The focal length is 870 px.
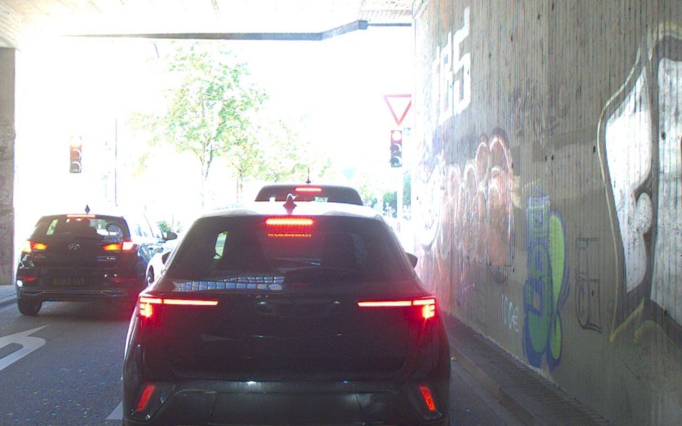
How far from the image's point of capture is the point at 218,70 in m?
54.5

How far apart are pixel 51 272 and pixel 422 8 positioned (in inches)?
286

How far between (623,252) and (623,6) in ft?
5.23

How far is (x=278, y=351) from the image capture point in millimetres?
4336

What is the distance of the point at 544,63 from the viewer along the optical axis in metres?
7.71

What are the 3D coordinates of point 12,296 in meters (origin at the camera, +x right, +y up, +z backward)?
(-5.19, -1.26, -13.63)

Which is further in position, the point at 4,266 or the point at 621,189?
the point at 4,266

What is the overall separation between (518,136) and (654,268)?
3.46 m

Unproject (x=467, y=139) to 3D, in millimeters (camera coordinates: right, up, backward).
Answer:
(1631, 897, -11159)

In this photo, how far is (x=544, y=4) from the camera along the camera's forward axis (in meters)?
7.70

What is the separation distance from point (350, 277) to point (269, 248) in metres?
0.57

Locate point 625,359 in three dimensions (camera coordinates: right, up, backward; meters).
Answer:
(1.90, -0.93, -5.84)

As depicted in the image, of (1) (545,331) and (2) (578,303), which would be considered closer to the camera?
(2) (578,303)

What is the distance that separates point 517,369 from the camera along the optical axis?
314 inches

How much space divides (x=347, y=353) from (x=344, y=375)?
0.11 meters

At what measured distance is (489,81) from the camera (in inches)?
389

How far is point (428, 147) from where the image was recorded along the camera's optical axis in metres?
14.4

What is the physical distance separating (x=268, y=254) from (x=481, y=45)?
5876mm

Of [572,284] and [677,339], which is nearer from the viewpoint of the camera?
[677,339]

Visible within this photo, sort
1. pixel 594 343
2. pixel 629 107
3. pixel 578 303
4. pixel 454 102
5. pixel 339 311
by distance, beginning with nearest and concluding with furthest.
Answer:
pixel 339 311, pixel 629 107, pixel 594 343, pixel 578 303, pixel 454 102

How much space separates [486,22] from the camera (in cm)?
997

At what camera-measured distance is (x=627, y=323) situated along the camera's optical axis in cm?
579

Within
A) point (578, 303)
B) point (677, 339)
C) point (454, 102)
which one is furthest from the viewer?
point (454, 102)
